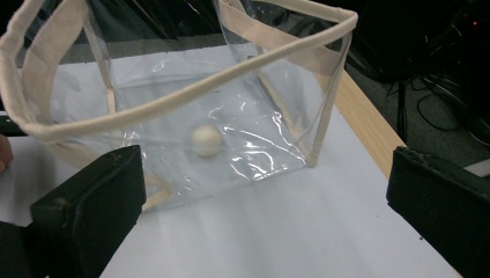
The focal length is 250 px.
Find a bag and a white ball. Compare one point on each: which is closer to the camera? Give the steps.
Bag: at (218, 99), depth ≈ 39.7 cm
White ball: at (206, 139), depth ≈ 35.0 cm
Compare the depths: 35.0 < 39.7
Closer: white ball
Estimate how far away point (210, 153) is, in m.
0.340
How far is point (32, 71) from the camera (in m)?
0.193
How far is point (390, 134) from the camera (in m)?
0.434
